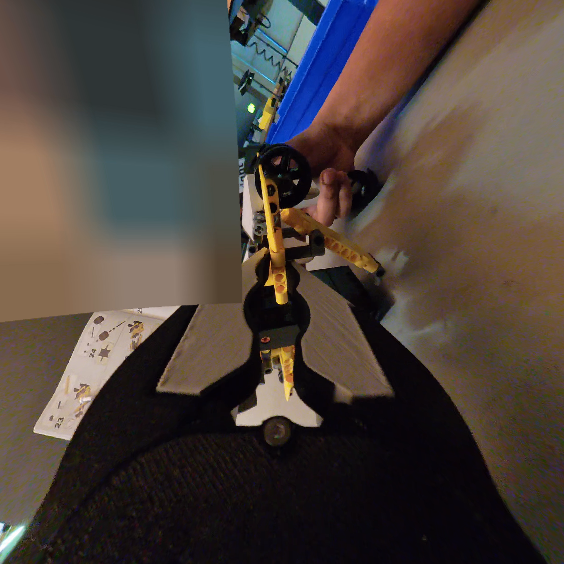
Input: For this image, determine the depth of the yellow-and-black brick model located at (276, 244). [meters]
Output: 0.122 m.
Input: For this image, determine the depth of the surface at (481, 361). [meters]
Output: 0.117 m.
Input: For this image, determine the depth of the surface at (448, 136). [meters]
Output: 0.191 m.
